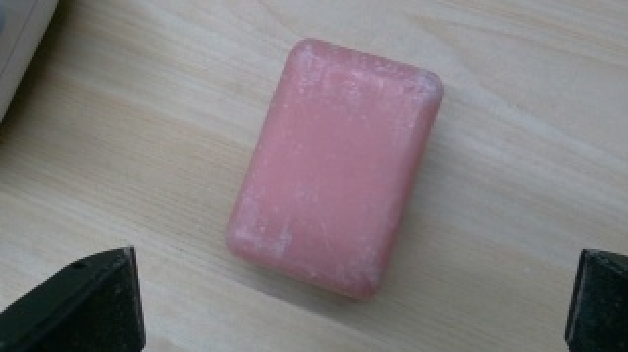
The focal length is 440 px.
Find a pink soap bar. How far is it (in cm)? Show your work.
Pixel: (323, 197)
Endpoints: (296, 278), (370, 55)
Size in the image = √((370 - 296)² + (278 - 55)²) = 235 px
Physical size ≈ 7.6 cm
Distance = focal length · physical size / size in the image = 440 · 7.6 / 235 = 14.2 cm
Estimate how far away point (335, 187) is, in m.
0.140
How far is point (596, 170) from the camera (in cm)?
15.8
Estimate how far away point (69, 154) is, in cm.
18.3
